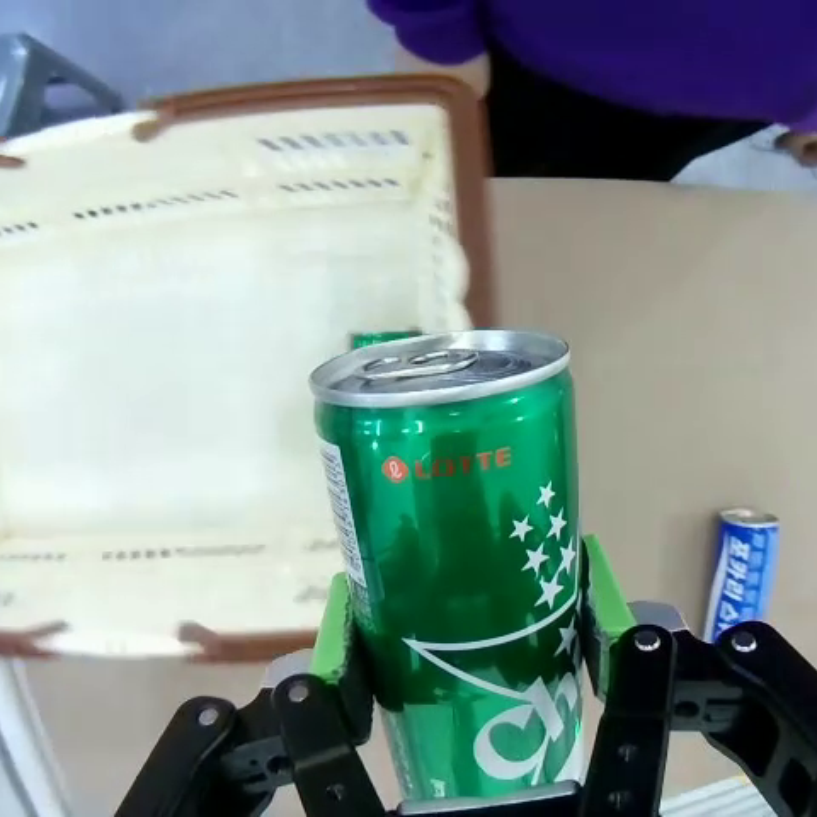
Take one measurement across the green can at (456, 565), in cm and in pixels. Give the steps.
True span ≈ 4.6 cm
Endpoints: (347, 577), (581, 552)
Apparent span = sqrt((581 - 347)^2 + (577 - 552)^2) = 235 px
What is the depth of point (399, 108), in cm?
24.9
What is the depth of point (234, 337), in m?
0.435
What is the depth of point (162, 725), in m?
0.457
